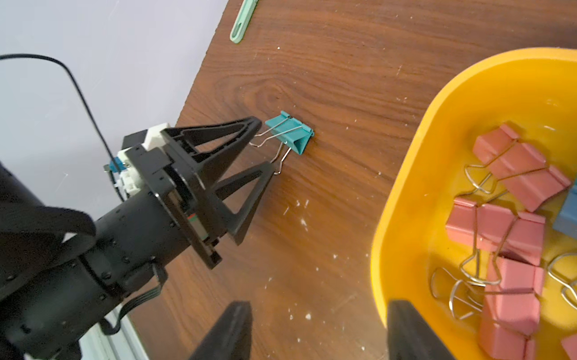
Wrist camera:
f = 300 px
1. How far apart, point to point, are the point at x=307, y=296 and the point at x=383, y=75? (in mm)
Approximately 200 mm
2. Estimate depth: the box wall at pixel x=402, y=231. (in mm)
Approximately 193 mm
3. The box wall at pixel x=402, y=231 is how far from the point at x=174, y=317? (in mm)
Approximately 302 mm
